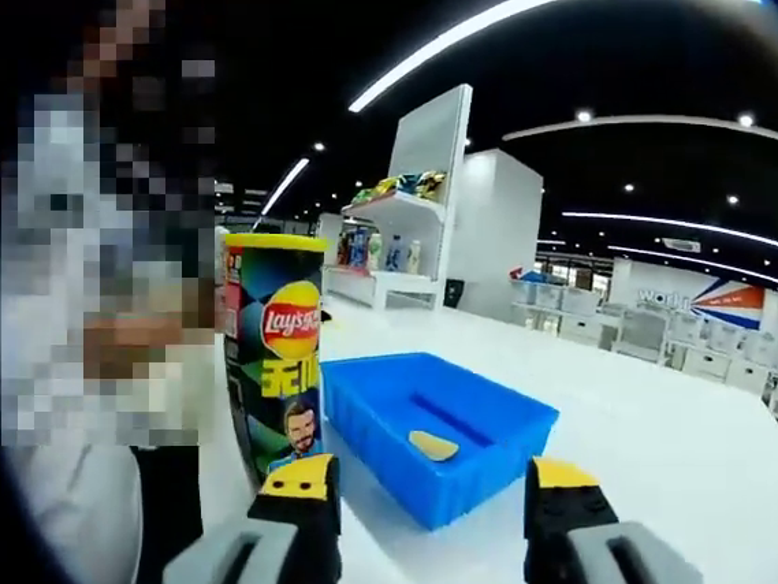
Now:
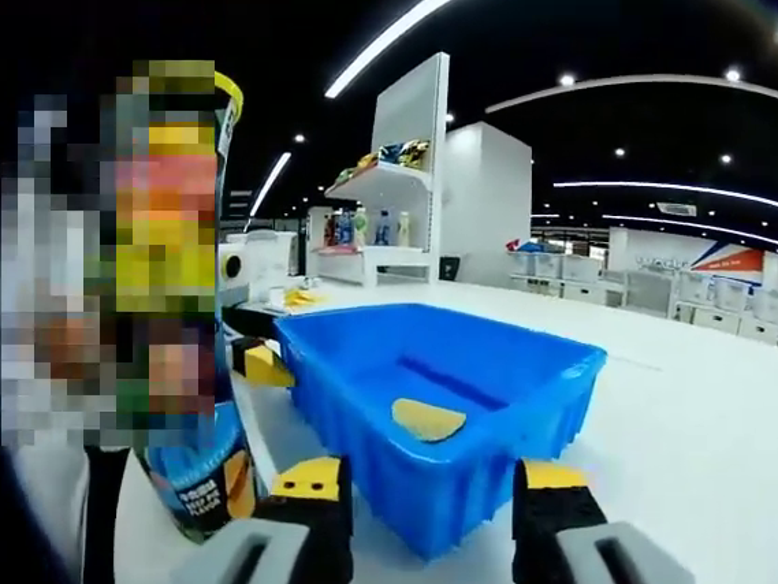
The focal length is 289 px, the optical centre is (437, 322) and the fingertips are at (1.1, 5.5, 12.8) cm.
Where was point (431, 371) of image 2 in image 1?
[435, 407]
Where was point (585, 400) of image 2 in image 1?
[543, 446]
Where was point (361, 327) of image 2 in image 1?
[384, 372]
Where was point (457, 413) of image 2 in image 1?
[452, 443]
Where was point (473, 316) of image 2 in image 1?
[469, 373]
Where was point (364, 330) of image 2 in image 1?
[386, 374]
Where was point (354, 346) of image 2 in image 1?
[379, 385]
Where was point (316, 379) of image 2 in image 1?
[350, 405]
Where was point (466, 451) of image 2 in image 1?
[460, 470]
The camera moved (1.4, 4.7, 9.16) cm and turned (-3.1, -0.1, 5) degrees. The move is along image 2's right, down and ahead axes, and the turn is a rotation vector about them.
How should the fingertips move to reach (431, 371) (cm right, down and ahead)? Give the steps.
Same point in image 1: (435, 407)
Lens distortion: too large to triangulate
Depth by eye ≈ 30.6 cm
Right of the camera = (x − centre x) × depth ÷ focal length = (431 − 437) × 30.6 ÷ 289 = -0.6 cm
Down from the camera = (y − centre y) × depth ÷ focal length = (371 − 322) × 30.6 ÷ 289 = 5.2 cm
From the fingertips = (right, down, depth) − fingertips = (-0.6, 5.2, 30.6) − (1.1, 5.5, 12.8) = (-1.7, -0.3, 17.8) cm
Between the fingers? no
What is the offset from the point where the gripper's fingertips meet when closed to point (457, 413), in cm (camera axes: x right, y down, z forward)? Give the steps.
Same point in image 1: (452, 443)
Lens distortion: too large to triangulate
Depth by eye ≈ 21.0 cm
Right of the camera ≈ 1.5 cm
Down from the camera ≈ 6.9 cm
From the fingertips = (right, down, depth) − fingertips = (1.5, 6.9, 21.0) − (1.1, 5.5, 12.8) = (0.4, 1.4, 8.2) cm
Between the fingers? no
